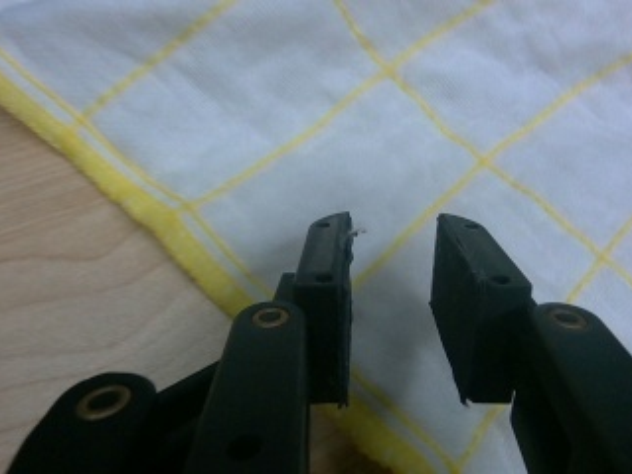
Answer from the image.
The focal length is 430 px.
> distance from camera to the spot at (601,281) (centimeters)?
Estimated at 12.5 centimeters.
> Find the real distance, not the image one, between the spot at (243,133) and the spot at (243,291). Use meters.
approx 0.055 meters
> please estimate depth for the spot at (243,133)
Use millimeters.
Around 143 millimeters.
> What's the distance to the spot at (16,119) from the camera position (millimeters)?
It's roughly 142 millimeters from the lens.
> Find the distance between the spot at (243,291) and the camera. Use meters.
The spot at (243,291) sits about 0.117 meters away.
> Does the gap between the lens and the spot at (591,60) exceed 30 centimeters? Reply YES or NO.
NO
